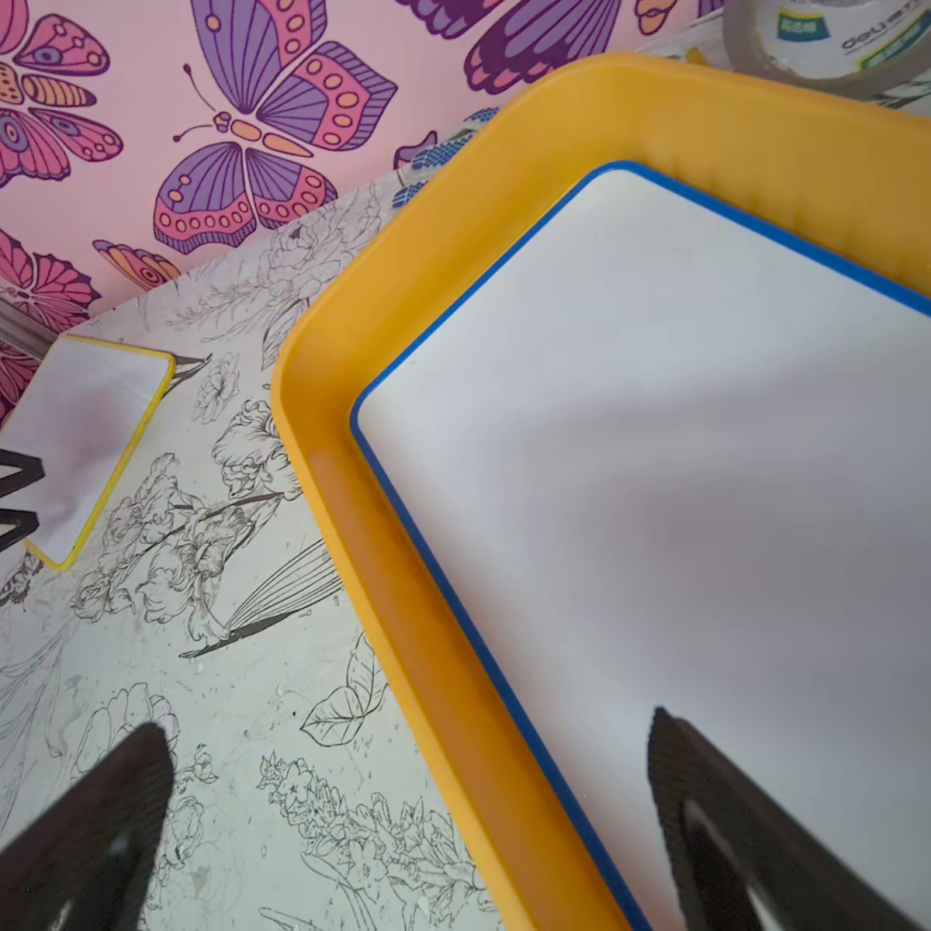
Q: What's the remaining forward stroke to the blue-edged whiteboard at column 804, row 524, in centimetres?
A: Around 9.9cm to go.
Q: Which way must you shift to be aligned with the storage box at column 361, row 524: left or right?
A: For the storage box at column 361, row 524, it's left.
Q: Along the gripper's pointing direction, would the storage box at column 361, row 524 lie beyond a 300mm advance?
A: No
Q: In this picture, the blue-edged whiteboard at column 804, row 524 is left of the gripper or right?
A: Right, no doubt.
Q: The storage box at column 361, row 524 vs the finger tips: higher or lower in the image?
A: In the image, the storage box at column 361, row 524 appears higher than the finger tips.
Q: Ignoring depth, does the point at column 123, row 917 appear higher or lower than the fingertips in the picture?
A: The point at column 123, row 917 is lower in the picture.
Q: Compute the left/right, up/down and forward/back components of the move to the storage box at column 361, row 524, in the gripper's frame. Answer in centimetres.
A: It's 2.4cm to the left, 5.2cm down and 15.0cm forward.
